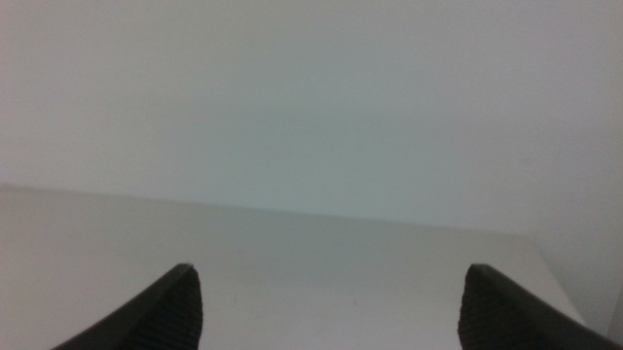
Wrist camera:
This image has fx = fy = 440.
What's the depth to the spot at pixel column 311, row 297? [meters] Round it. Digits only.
0.48
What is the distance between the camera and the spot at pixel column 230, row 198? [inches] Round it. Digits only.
27
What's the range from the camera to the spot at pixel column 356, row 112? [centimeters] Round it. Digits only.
62
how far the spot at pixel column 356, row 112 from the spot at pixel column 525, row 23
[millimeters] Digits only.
235
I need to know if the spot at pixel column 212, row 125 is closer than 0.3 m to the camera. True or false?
False
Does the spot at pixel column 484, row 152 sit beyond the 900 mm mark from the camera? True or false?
False
